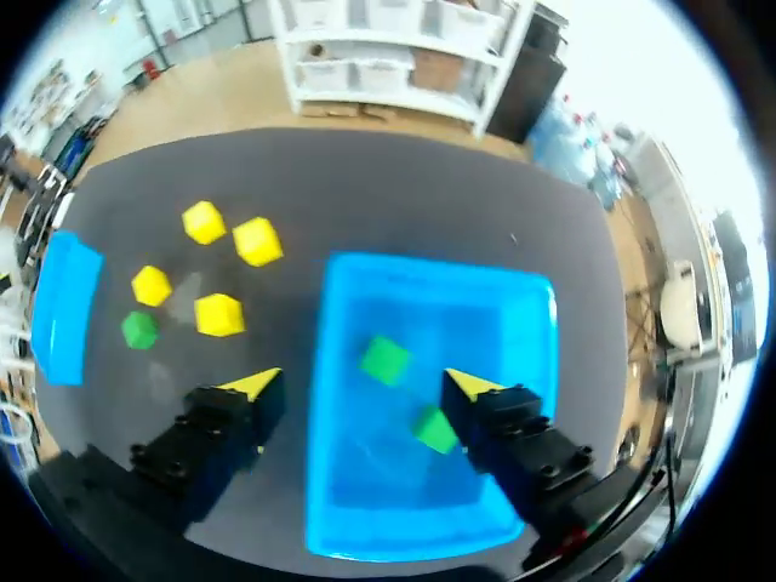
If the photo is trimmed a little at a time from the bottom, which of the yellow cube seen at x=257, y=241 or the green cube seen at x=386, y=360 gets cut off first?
the green cube
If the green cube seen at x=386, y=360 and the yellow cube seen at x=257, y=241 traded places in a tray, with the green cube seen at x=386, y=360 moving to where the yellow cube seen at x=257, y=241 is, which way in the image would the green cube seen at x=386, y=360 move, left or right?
left
